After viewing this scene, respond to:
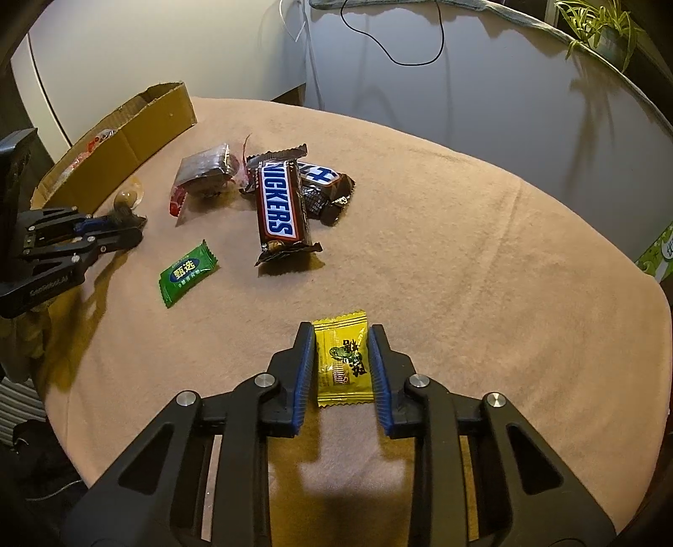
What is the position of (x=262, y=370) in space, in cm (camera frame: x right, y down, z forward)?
(-3.7, 5.2, 11.9)

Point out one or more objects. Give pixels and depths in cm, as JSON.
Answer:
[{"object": "yellow candy packet", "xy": [344, 362], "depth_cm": 11.1}, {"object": "tan tablecloth", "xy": [463, 261], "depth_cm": 14.5}]

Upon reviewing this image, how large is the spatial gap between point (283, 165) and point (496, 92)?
21.90 inches

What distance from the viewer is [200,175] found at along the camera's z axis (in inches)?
6.04

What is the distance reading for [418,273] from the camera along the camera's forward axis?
0.143 m

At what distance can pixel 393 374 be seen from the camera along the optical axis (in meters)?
0.081

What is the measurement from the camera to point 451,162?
7.74 inches

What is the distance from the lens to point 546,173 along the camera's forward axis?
44.9 cm

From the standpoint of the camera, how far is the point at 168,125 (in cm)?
23.6

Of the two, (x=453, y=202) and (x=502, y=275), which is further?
(x=453, y=202)

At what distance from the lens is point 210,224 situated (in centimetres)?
17.2

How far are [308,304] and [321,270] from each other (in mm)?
22

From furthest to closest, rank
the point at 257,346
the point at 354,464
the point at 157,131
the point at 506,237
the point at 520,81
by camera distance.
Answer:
the point at 520,81 > the point at 157,131 > the point at 506,237 > the point at 257,346 > the point at 354,464

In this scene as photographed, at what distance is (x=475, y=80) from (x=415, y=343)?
58.8 centimetres

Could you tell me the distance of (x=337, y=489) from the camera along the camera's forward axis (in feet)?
0.278

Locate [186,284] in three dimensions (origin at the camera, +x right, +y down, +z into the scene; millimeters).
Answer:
(-93, 12, 142)

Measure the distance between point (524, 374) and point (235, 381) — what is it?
153 millimetres

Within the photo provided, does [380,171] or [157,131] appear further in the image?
[157,131]
